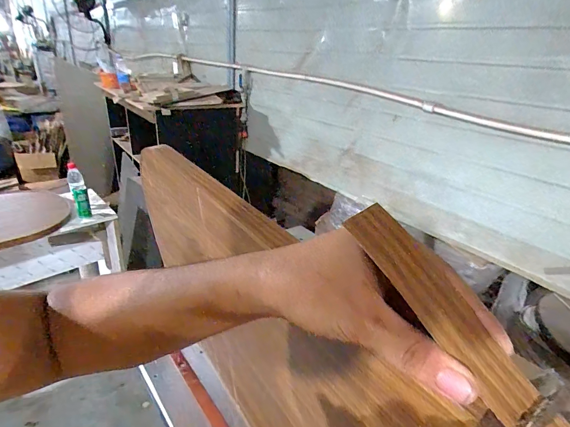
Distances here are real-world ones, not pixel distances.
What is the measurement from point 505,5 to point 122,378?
223.6cm

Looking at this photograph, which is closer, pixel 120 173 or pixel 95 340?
pixel 95 340

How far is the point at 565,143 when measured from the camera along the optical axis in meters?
1.005

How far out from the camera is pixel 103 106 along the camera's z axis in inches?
98.11

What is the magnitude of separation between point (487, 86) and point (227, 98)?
1.434 metres

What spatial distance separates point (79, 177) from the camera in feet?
5.282

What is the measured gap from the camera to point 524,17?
1.212 meters

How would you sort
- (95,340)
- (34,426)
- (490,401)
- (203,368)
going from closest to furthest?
(490,401), (95,340), (203,368), (34,426)

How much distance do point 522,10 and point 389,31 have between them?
0.459m

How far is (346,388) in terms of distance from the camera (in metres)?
0.300

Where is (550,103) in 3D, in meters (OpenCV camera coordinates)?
(0.848, -0.350, 1.061)

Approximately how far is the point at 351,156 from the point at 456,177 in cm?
52.2

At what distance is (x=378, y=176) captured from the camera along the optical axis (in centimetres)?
147.1

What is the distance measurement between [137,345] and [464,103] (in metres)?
1.402

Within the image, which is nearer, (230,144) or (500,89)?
(500,89)

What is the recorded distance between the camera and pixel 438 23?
123.8 cm

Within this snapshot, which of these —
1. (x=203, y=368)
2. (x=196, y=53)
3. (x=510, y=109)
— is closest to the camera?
(x=203, y=368)

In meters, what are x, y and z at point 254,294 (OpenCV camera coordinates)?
(-0.021, 0.056, 0.232)

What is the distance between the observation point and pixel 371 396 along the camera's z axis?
265mm

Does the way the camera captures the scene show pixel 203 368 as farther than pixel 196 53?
No

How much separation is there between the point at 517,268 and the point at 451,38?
2.917 ft

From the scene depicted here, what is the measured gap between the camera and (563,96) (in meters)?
1.029

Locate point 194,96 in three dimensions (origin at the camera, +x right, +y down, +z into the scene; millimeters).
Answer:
(-519, -673, 1916)
